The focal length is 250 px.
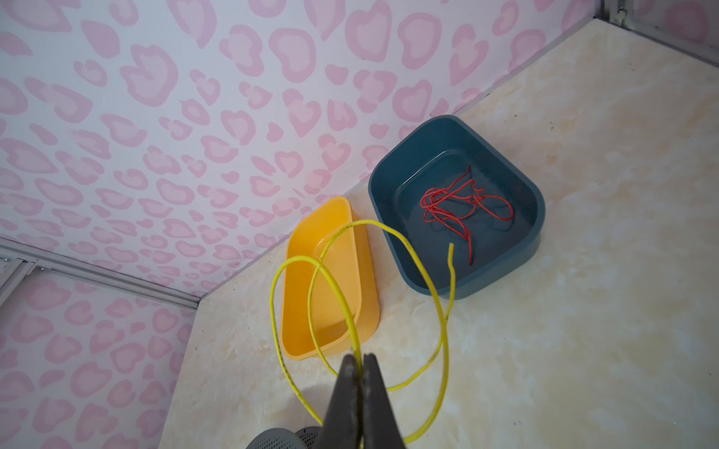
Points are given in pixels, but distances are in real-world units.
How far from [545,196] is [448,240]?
0.122 m

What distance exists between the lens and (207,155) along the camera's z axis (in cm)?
49.8

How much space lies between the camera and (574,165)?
297 mm

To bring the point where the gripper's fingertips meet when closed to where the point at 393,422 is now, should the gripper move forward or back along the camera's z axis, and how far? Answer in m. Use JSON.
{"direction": "back", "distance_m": 0.030}

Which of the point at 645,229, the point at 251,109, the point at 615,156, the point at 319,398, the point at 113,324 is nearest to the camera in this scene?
the point at 645,229

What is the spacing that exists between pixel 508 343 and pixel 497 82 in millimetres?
404

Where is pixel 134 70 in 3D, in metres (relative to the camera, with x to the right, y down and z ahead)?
(-0.345, -0.226, 0.389)

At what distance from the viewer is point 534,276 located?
274 mm

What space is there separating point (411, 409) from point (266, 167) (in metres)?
0.470

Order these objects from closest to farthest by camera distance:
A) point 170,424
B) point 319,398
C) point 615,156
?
point 615,156 < point 319,398 < point 170,424

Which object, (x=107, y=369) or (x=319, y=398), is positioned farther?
(x=107, y=369)

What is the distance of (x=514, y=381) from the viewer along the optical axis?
9.72 inches

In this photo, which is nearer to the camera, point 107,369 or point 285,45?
point 285,45

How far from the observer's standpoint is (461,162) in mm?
395

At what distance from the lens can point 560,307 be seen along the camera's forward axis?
0.249m

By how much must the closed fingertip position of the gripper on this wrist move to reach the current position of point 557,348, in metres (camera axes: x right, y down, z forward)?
(0.190, 0.058, 0.144)

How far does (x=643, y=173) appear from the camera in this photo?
0.833ft

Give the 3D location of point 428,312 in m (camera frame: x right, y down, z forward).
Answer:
(0.093, 0.107, 0.329)

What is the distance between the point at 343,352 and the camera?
38.1 centimetres

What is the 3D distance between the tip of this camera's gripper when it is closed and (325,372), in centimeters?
34.3

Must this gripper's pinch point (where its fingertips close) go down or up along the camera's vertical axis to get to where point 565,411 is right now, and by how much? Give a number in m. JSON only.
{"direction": "down", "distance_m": 0.100}

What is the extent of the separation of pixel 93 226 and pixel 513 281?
0.866 meters

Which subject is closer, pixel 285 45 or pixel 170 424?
pixel 285 45

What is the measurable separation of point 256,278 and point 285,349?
321 millimetres

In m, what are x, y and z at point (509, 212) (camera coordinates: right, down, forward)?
(0.190, -0.016, 0.314)

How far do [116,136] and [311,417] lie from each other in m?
0.565

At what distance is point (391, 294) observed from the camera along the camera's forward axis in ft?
1.234
